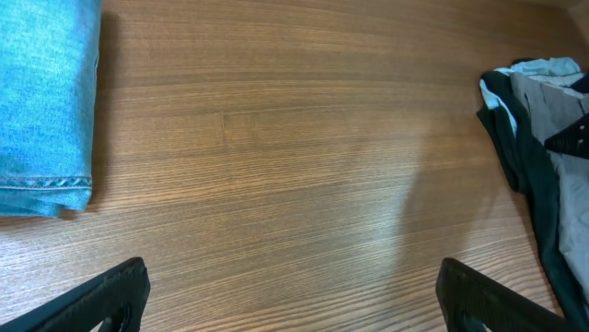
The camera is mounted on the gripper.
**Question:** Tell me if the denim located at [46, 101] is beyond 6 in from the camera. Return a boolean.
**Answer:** true

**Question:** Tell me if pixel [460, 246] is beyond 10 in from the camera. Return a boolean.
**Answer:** true

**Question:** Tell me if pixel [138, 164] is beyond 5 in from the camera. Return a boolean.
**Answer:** true

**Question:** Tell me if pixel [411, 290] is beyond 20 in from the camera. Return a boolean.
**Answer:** false

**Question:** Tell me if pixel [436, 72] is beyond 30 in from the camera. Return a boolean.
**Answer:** false

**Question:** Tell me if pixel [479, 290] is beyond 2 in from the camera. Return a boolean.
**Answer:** true

